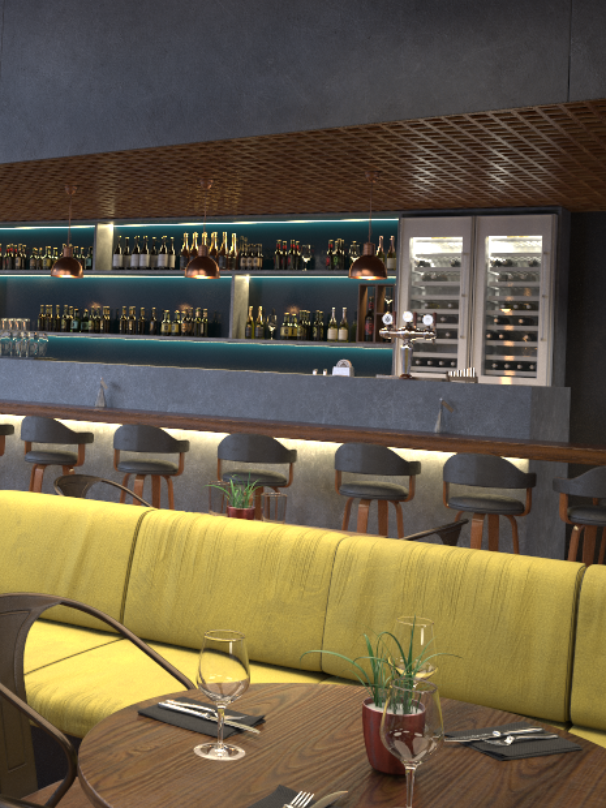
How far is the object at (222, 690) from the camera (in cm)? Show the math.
Endpoints: (225, 630), (220, 760)
True size ≈ 23.2 cm
Size in the image = √((225 - 220)² + (760 - 630)²) = 130 px
Focal length ≈ 1160 px
Distance from the camera = focal length · true size / size in the image = 1160 · 23.2 / 130 = 207.0 cm
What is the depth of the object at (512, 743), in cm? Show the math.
Endpoints: (444, 737), (581, 748)
True size ≈ 25.7 cm
Size in the image = √((581 - 444)² + (748 - 737)²) = 137 px
Distance from the camera = focal length · true size / size in the image = 1160 · 25.7 / 137 = 217.6 cm
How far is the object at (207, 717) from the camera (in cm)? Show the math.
Endpoints: (142, 705), (259, 733)
True size ≈ 23.1 cm
Size in the image = √((259 - 142)² + (733 - 705)²) = 120 px
Distance from the camera = focal length · true size / size in the image = 1160 · 23.1 / 120 = 223.3 cm
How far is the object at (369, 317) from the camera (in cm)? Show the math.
Endpoints: (369, 299), (368, 342)
True size ≈ 34.6 cm
Size in the image = √((369 - 368)² + (342 - 299)²) = 43 px
Distance from the camera = focal length · true size / size in the image = 1160 · 34.6 / 43 = 933.4 cm
